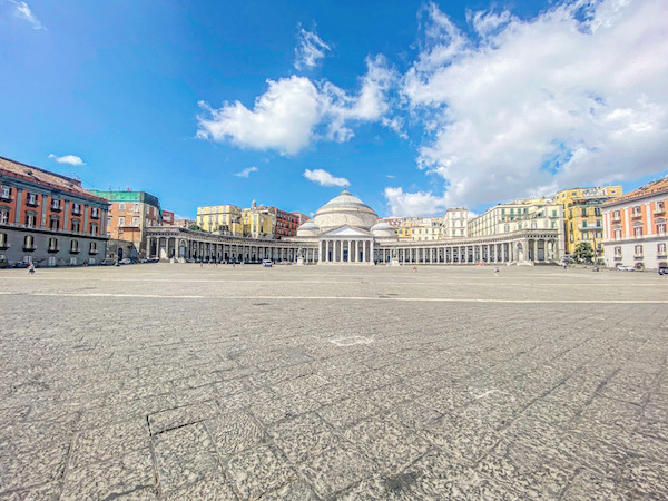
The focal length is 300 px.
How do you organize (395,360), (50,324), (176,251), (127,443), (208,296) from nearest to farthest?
(127,443) → (395,360) → (50,324) → (208,296) → (176,251)

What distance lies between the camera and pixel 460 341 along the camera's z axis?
489 cm

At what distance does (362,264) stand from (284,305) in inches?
2735

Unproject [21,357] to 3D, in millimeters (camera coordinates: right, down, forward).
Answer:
(-4059, 1396, 3898)

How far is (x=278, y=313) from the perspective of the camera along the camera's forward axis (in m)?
7.28

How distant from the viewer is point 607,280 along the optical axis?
24.2 meters

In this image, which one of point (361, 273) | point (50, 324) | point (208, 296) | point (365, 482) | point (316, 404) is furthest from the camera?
point (361, 273)

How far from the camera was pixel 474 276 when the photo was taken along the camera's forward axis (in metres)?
28.1

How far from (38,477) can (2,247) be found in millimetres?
50823

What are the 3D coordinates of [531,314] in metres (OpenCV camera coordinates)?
(4.93, 1.60, 7.48)

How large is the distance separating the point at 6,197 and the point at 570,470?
54.6m

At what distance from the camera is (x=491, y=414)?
2.59 metres

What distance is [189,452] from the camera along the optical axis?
201 centimetres

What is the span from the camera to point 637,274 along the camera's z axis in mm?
37000

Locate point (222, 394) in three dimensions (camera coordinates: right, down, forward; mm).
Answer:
(-1085, 1398, 2908)

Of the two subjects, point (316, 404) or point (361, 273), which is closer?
point (316, 404)

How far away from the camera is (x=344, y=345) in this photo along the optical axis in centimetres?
459

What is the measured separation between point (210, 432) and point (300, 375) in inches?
50.3

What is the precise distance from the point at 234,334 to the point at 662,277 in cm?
4319

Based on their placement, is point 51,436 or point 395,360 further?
point 395,360

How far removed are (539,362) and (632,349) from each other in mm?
1927

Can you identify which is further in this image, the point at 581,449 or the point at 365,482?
the point at 581,449

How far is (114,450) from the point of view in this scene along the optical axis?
2.02 m
